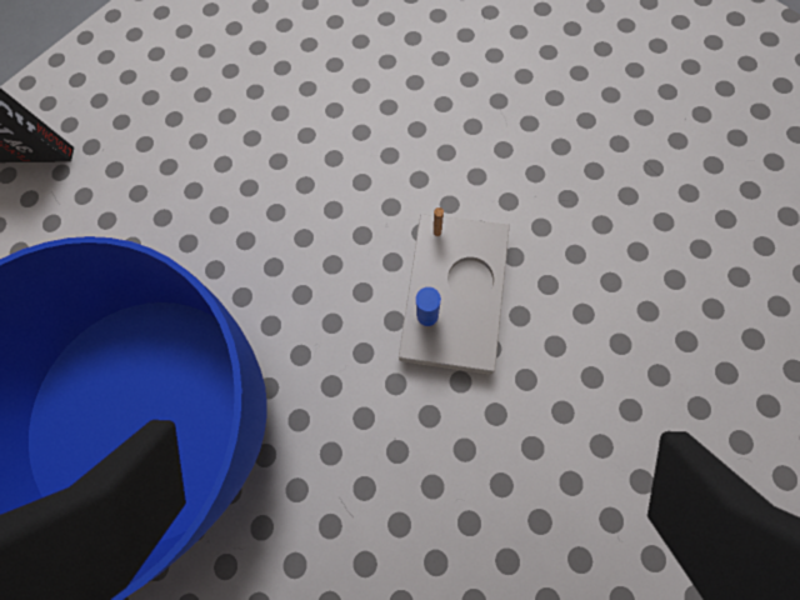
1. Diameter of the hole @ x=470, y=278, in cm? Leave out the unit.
2.5
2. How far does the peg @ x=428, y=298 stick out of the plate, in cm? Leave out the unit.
3.3
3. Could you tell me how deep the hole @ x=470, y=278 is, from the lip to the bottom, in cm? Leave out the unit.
0.5
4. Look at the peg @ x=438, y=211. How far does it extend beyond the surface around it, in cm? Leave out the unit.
2.6
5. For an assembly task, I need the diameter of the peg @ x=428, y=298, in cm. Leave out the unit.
1.2
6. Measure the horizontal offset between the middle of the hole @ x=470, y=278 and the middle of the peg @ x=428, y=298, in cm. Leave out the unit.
3.1
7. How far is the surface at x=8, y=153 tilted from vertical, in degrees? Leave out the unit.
0
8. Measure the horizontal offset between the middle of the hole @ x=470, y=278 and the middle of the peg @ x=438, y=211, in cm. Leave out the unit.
3.2
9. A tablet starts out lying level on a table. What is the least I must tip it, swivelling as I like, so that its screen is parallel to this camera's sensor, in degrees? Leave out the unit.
15
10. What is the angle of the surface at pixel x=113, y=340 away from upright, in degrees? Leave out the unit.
90
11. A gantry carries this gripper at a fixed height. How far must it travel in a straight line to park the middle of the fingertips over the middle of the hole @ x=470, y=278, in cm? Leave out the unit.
9.0
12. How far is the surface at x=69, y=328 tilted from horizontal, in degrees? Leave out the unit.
76
